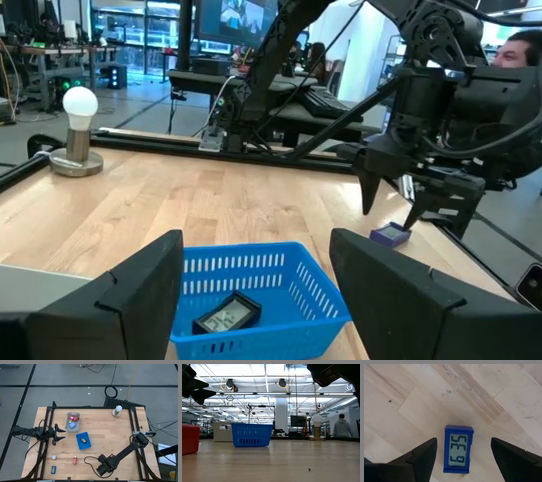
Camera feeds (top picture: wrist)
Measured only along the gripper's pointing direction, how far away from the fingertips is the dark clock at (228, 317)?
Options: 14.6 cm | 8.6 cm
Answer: 14.6 cm
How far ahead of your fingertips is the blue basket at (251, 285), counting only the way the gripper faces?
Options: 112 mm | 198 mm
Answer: 198 mm
